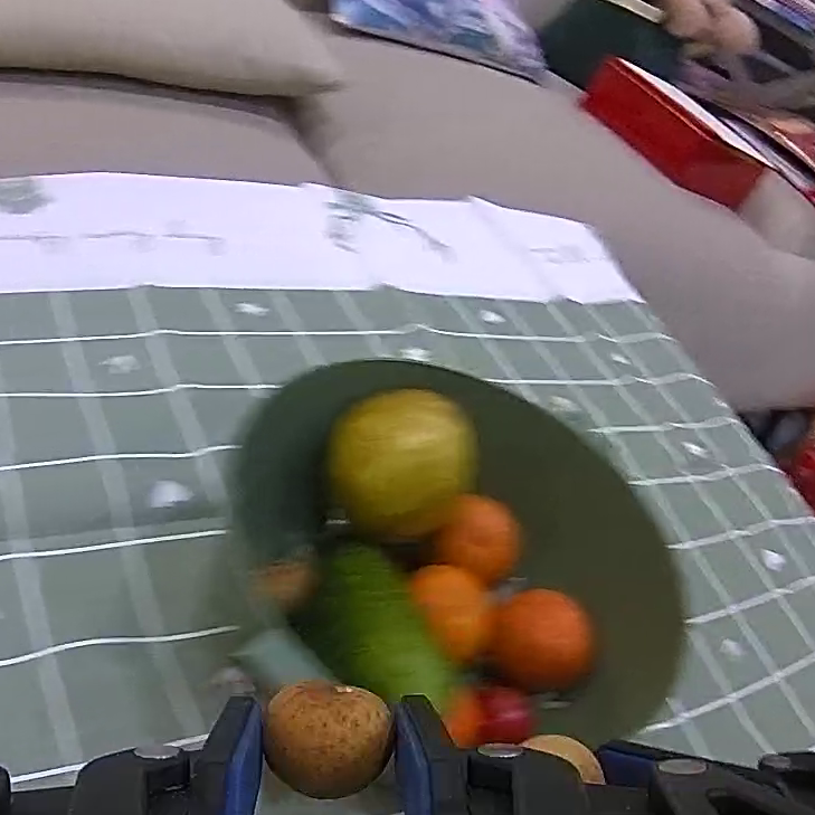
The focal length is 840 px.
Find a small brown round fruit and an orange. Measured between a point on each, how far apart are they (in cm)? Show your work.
Small brown round fruit: pixel (323, 728), depth: about 14.0 cm
Orange: pixel (541, 647), depth: about 34.5 cm
Offset across the image: about 9.2 cm
Depth offset = 34.5 - 14.0 = 20.5 cm
Total distance = sqrt(offset across the image^2 + depth offset^2) = sqrt(9.2^2 + 20.5^2) = 22.5 cm
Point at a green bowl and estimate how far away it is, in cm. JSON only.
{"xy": [597, 546], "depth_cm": 37.4}
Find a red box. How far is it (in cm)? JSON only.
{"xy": [646, 112], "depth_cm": 100.5}
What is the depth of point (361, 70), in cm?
88.0
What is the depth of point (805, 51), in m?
1.300
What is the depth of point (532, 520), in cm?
39.5
